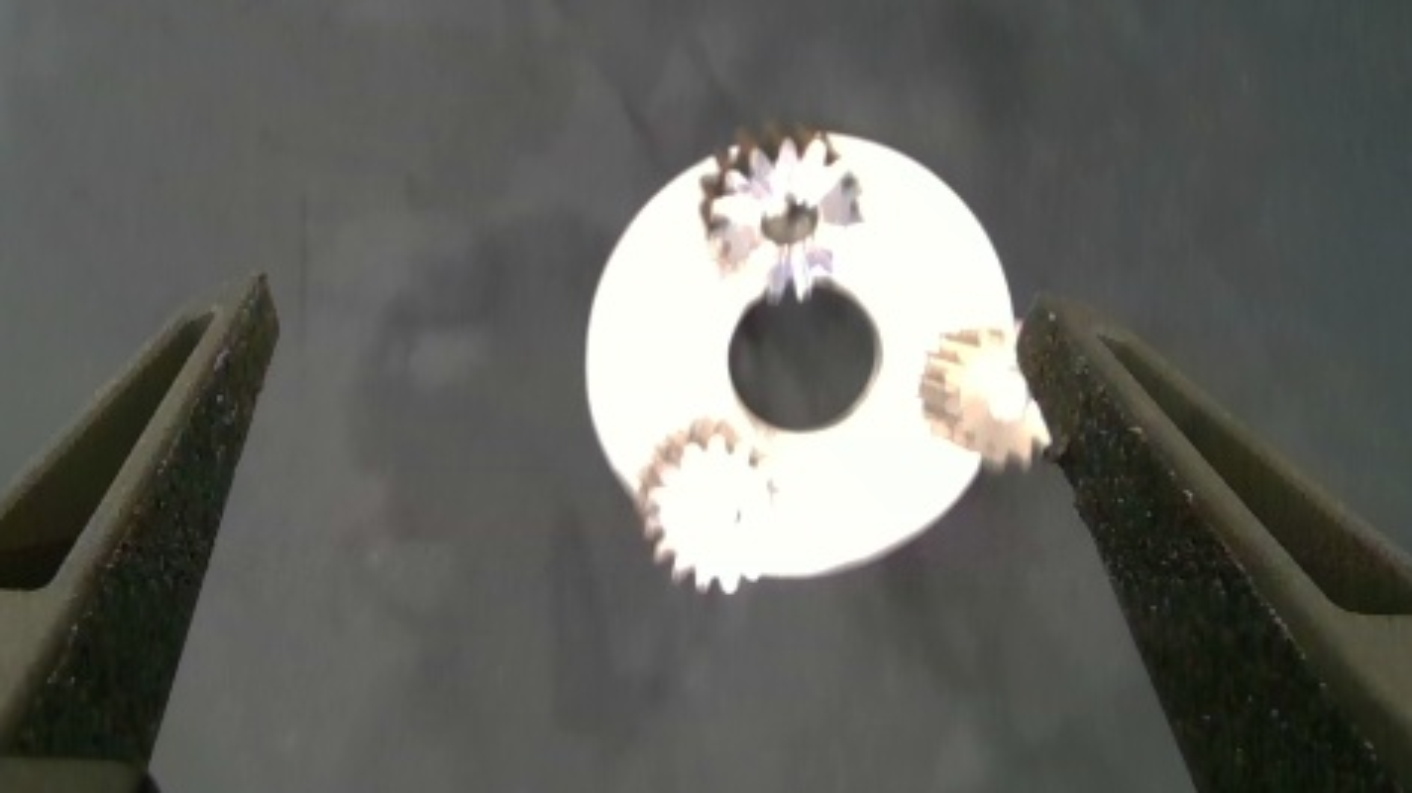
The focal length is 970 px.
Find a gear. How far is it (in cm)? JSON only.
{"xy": [979, 408], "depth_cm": 27.8}
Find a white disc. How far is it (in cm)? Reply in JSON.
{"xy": [875, 476], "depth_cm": 31.0}
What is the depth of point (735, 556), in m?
0.283
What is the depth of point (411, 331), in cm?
29.9
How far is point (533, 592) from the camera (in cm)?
31.1
